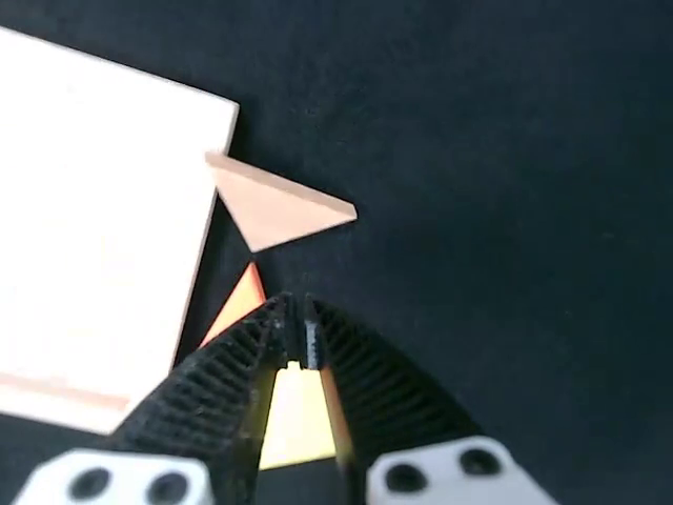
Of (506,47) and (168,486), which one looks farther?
(506,47)

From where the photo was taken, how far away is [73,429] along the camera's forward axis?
0.17 meters

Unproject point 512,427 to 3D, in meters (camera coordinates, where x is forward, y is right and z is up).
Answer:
(0.180, 0.063, -0.066)

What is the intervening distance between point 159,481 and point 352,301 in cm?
9.5

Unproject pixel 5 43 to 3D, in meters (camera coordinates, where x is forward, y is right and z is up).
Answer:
(0.127, -0.093, 0.057)

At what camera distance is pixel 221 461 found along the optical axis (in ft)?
0.26

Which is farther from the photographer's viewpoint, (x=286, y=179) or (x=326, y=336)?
(x=286, y=179)

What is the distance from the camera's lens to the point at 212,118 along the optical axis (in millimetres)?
136

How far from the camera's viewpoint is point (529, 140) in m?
0.14

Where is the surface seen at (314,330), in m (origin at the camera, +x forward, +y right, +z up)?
(0.119, -0.008, -0.020)

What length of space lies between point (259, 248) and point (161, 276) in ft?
0.11

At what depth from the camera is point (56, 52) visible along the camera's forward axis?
0.13 m

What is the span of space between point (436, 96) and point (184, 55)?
72mm

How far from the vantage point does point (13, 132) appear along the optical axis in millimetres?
136

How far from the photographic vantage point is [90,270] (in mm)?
151

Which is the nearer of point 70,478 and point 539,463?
point 70,478

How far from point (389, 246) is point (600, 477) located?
0.432 ft

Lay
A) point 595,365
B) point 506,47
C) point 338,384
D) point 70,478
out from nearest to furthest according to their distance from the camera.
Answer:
point 70,478, point 338,384, point 506,47, point 595,365

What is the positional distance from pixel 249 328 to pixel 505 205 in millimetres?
89

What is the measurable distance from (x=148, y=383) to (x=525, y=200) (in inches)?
5.48

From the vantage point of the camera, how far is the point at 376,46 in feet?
0.44

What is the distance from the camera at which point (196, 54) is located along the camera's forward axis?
0.436ft

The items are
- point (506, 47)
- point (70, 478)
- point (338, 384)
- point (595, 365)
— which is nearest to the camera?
point (70, 478)
